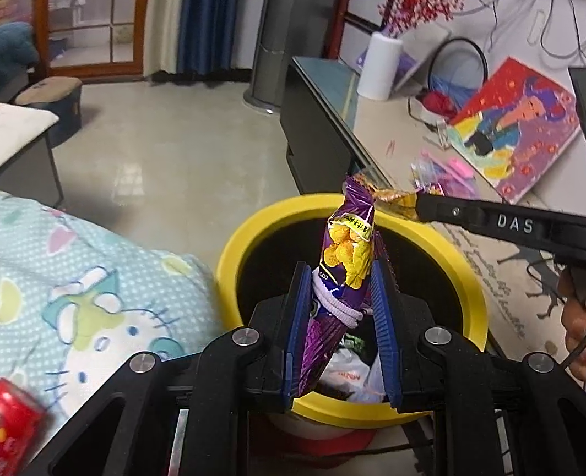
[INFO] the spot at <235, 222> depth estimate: 111 cm
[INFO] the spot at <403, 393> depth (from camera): 6 cm
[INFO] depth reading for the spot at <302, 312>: 9 cm
